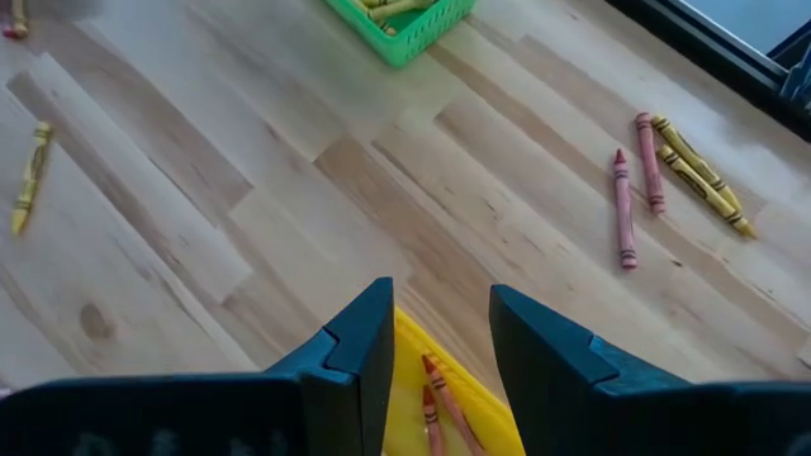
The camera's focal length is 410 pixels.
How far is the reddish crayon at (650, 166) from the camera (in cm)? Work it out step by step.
Real size ~ 8.0 cm
Edges: (642, 113), (658, 213)
Size in pixels = sqrt((658 - 642)**2 + (213 - 113)**2) = 101 px
Depth = focal length * real size / size in pixels = 410 * 8.0 / 101 = 32.5 cm
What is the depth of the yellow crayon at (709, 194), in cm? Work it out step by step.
Real size ~ 9.2 cm
Edges: (661, 148), (755, 237)
Size in pixels = sqrt((755 - 661)**2 + (237 - 148)**2) = 129 px
Depth = focal length * real size / size in pixels = 410 * 9.2 / 129 = 29.2 cm
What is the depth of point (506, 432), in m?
0.270
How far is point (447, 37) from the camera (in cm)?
34.7
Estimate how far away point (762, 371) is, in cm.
28.0
